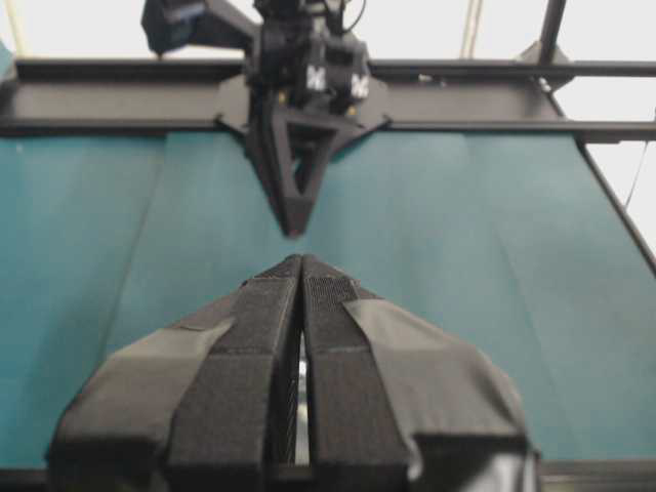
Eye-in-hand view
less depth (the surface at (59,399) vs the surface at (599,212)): the surface at (59,399)
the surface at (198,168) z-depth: 66.6 centimeters
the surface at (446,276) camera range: 52.6 centimeters
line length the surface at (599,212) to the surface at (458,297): 19.5 centimeters
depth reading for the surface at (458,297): 50.6 centimeters
